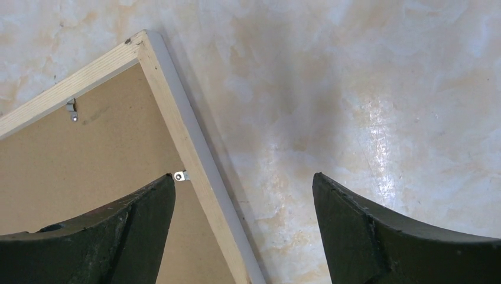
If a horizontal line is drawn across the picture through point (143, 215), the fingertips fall above it.
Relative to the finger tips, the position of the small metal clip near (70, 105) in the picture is higher.
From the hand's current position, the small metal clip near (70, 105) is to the left.
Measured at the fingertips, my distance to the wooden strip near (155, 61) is 10.9 cm.
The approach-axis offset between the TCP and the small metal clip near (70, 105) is 8.9 cm.
